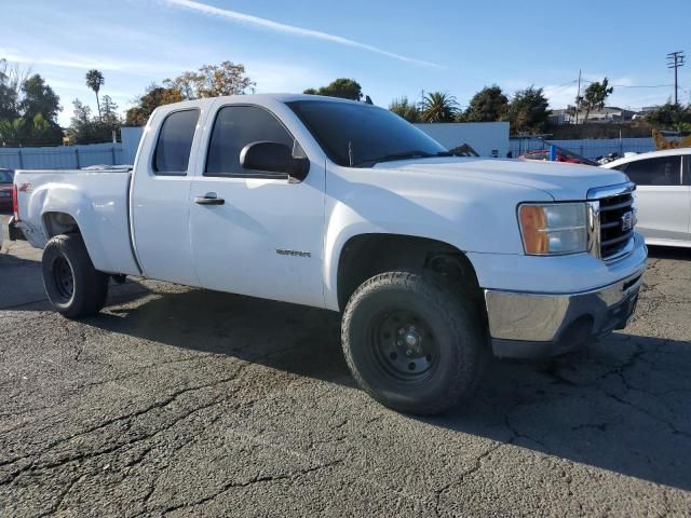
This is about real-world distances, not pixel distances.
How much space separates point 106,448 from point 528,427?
2.44 m

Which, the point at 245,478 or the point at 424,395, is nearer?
the point at 245,478

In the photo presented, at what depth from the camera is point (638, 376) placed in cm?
427

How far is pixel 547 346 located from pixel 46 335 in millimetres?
4492

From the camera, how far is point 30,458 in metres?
3.24

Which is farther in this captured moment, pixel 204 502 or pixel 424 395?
pixel 424 395

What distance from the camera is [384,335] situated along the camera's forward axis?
12.4 feet

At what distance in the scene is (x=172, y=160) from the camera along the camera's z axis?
4.90 m

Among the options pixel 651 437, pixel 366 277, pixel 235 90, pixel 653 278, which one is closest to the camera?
pixel 651 437

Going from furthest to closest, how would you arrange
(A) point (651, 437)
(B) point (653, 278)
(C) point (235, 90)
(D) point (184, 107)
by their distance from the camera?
1. (C) point (235, 90)
2. (B) point (653, 278)
3. (D) point (184, 107)
4. (A) point (651, 437)

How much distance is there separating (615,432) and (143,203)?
386cm

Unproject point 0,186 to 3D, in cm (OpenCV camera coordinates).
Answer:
(-1007, -213, 1727)

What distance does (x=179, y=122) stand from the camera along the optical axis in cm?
492

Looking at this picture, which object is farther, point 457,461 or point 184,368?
point 184,368

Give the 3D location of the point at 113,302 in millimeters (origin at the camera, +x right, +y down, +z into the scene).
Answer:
(-2624, 496, 6699)

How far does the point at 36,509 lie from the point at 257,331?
2803 mm

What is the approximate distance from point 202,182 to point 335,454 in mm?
2357

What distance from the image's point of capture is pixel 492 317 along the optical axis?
10.8ft

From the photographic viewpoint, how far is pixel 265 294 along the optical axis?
14.1ft

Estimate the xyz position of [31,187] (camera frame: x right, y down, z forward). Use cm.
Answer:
(-326, -75, 614)

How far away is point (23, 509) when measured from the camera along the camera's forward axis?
2768mm

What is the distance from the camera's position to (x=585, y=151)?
36344 mm

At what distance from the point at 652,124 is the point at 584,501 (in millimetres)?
70546
